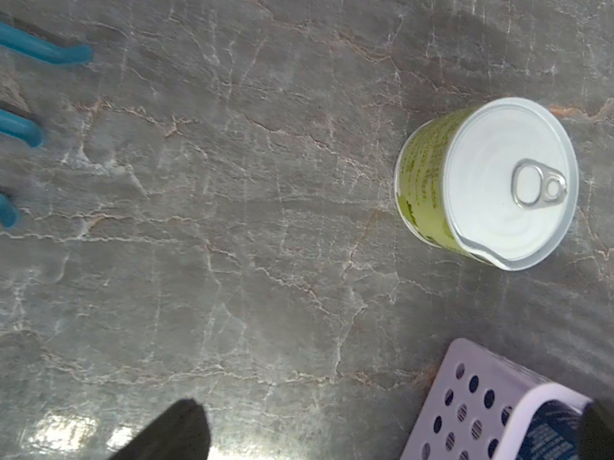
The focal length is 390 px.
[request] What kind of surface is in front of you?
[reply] It is a grey, shiny surface with a veined, marble-like pattern.
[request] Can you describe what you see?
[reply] I see a green-labelled can with a pull-tab lid on a grey marbled surface, with part of a pale purple perforated basket at the lower right and some blue prongs at the left edge.
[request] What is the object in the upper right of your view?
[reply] A can with a pull tab
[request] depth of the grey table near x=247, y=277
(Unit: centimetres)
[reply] roughly 22 cm
